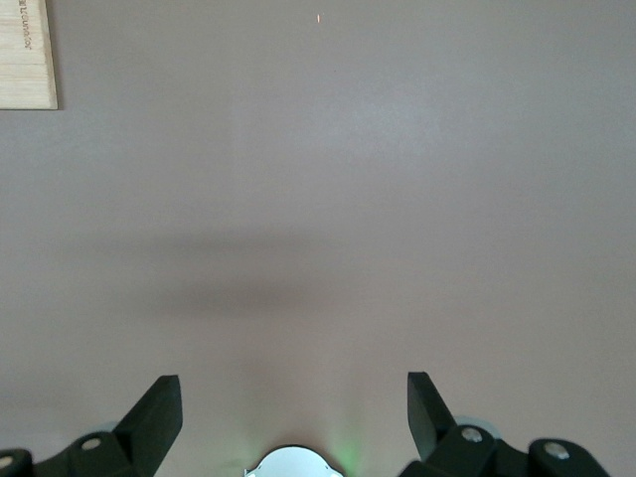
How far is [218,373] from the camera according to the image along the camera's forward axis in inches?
27.53

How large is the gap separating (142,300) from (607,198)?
0.811 meters

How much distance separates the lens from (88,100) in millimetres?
610

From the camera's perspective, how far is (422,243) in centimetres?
65.1

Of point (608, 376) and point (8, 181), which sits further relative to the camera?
point (608, 376)

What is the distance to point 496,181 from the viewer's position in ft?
2.066

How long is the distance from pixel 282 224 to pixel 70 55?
0.424m

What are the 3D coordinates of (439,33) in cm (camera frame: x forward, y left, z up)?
(58.8, -18.4, 31.9)

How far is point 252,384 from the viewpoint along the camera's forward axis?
27.69 inches

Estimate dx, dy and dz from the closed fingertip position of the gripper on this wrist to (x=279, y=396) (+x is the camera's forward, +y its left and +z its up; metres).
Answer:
(0.544, 0.064, -0.228)

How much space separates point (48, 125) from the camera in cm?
61.6

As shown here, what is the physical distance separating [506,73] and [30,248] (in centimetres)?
84.1

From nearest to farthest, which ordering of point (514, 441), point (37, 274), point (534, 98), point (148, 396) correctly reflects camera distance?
point (148, 396), point (534, 98), point (37, 274), point (514, 441)

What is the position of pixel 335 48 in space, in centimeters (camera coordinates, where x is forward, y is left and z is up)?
(59.3, -2.3, 29.7)

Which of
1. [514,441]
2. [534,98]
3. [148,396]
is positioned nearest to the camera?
[148,396]

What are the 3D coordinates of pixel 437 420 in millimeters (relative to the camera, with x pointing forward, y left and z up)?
(114, -35, -54)

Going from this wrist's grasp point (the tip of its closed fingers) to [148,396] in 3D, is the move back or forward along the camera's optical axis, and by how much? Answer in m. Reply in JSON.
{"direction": "back", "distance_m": 0.034}

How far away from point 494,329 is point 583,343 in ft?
0.543

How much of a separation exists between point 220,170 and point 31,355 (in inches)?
19.32

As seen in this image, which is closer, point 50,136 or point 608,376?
point 50,136

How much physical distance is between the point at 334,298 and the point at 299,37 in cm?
42.7

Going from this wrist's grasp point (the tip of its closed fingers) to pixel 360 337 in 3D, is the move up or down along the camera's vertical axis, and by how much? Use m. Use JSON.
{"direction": "down", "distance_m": 0.113}

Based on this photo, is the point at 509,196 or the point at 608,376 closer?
the point at 509,196

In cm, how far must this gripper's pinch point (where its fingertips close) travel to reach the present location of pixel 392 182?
50.9

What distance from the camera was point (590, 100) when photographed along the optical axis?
0.605 metres

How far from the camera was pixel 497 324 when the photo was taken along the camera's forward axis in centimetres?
67.7

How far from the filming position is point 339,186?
634 mm
